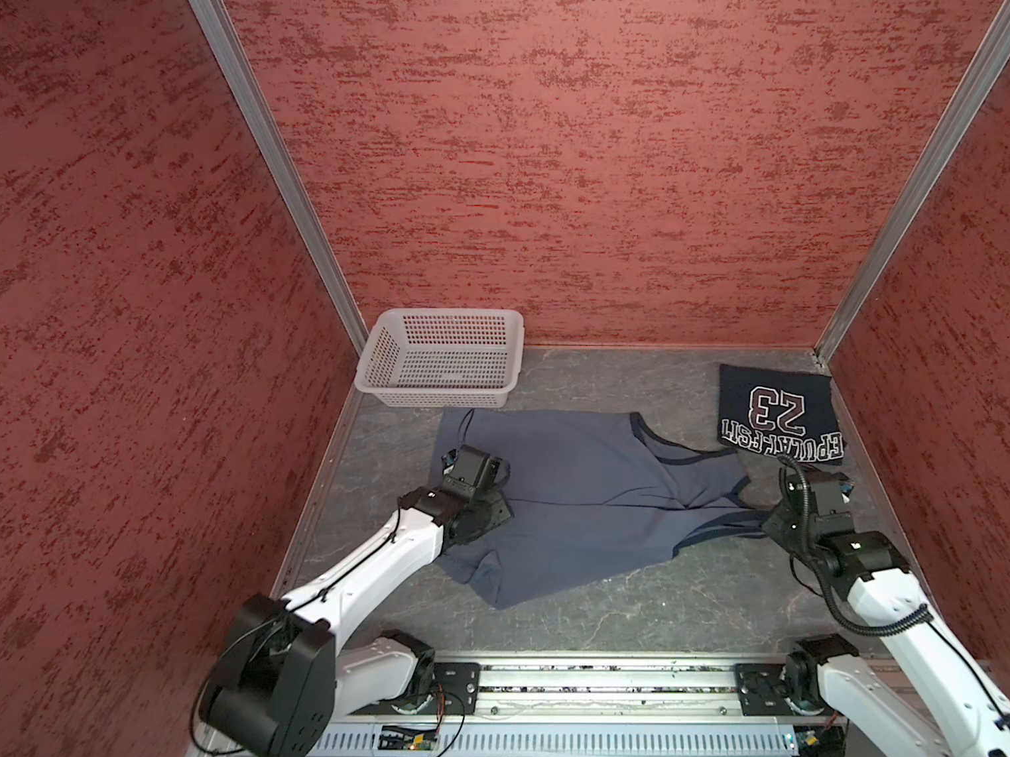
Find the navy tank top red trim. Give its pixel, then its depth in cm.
(792, 415), 108.3 cm
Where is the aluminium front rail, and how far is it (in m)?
(512, 689), 0.765 m
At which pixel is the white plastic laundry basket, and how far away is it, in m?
(455, 359), 1.205 m
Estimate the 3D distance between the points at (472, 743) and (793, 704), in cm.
48.6
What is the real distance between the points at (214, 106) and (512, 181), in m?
0.479
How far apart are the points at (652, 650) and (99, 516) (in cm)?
77.7
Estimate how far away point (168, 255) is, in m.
0.665
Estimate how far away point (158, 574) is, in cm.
65.0
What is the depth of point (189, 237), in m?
0.704
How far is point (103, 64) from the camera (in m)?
0.576
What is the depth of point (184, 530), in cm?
69.3
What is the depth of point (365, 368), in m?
1.071
